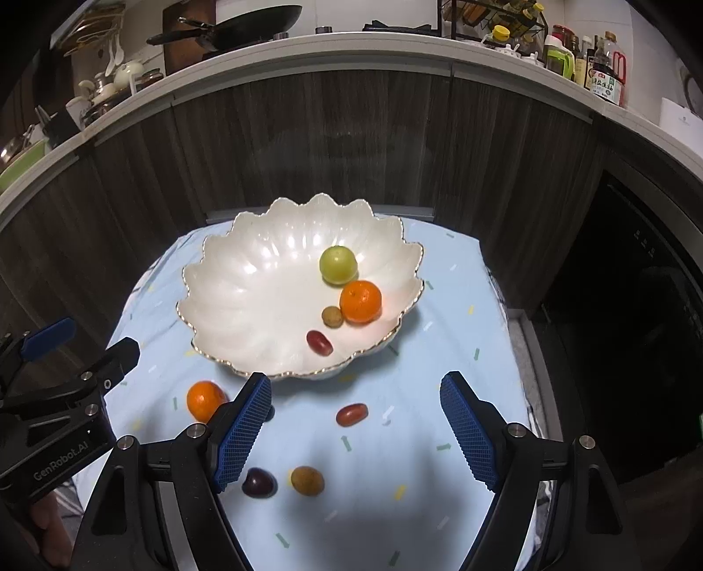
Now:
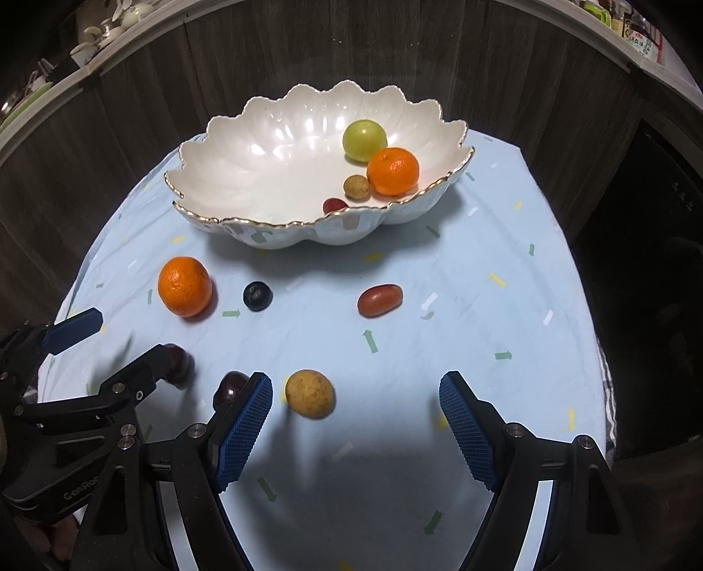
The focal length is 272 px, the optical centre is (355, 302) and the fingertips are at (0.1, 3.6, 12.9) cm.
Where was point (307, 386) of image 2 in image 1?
[304, 478]
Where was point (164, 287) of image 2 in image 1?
[193, 407]
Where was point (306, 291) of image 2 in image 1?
[298, 407]
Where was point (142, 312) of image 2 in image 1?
[170, 414]
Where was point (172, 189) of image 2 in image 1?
[185, 323]
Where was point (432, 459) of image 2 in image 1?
[393, 520]
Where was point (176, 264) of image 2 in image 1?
[200, 389]
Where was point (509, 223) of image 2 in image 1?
[459, 332]
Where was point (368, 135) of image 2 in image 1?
[340, 262]
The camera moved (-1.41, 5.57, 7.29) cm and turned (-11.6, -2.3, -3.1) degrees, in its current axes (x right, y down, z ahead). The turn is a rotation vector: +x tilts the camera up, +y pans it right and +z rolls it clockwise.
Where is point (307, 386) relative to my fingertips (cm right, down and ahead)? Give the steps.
In image 1: (304, 478)
Lens distortion: too large to triangulate
Depth ≈ 13.6 cm
Right of the camera ≈ -2.5 cm
Down from the camera ≈ 4.4 cm
Offset = (right, down, depth) − fingertips = (-2.5, 4.4, 13.6) − (0.1, 3.6, 12.9) = (-2.6, 0.8, 0.7) cm
Between the fingers? maybe
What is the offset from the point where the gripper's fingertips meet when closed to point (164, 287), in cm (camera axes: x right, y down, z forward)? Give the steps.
In image 1: (193, 407)
Lens distortion: too large to triangulate
Depth ≈ 15.4 cm
Right of the camera ≈ -13.3 cm
Down from the camera ≈ -1.0 cm
Offset = (right, down, depth) − fingertips = (-13.3, -1.0, 15.4) − (0.1, 3.6, 12.9) = (-13.4, -4.6, 2.5) cm
Between the fingers? no
